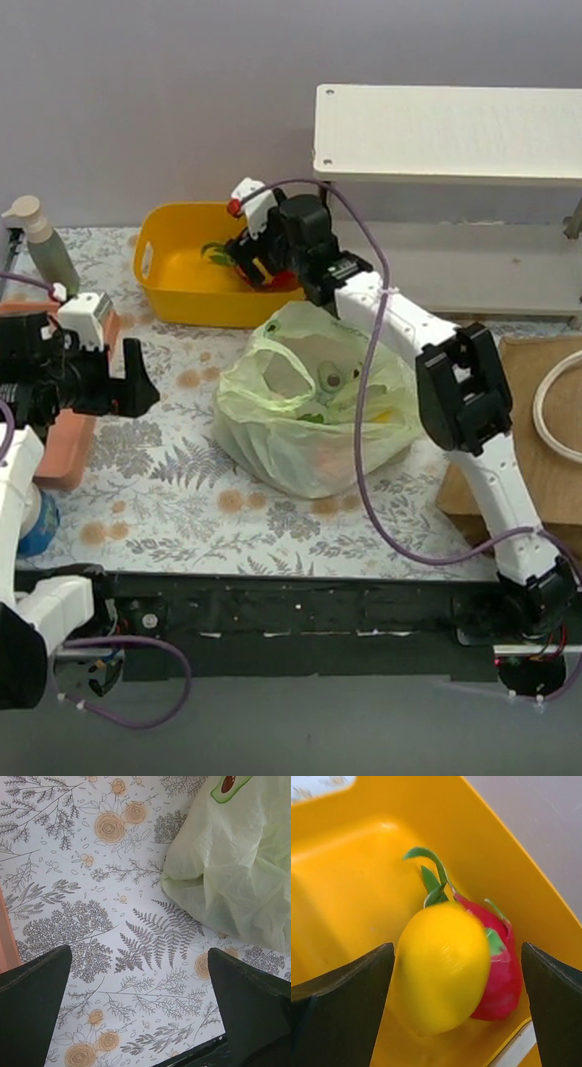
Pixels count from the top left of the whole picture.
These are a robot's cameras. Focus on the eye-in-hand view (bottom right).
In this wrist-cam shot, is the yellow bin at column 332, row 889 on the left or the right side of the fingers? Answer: It's left for the yellow bin at column 332, row 889.
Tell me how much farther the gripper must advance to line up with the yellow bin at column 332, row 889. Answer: Around 119mm to go.
